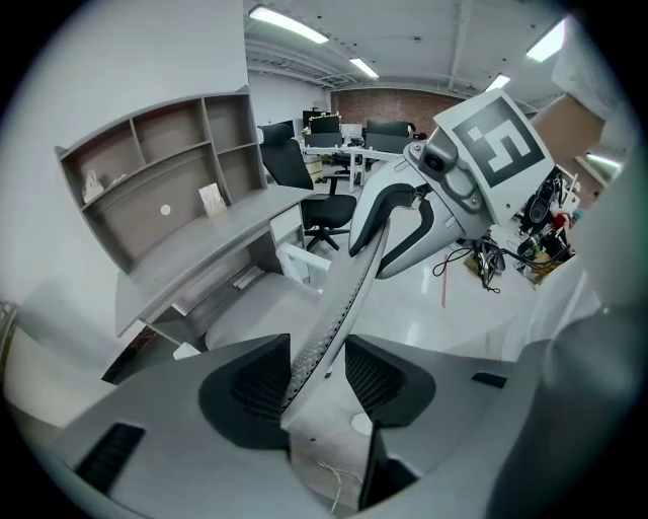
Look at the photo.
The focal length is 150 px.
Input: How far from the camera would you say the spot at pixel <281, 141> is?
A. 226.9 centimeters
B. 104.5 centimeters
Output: B
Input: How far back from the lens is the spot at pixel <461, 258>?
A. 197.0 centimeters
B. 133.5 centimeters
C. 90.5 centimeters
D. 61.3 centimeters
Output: B
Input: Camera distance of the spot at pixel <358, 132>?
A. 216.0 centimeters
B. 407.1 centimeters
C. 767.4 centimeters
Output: A
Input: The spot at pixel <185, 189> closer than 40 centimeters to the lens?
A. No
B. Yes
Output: A
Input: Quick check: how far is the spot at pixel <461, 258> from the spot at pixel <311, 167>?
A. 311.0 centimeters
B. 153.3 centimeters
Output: A
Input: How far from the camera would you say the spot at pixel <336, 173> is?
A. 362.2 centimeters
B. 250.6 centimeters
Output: A
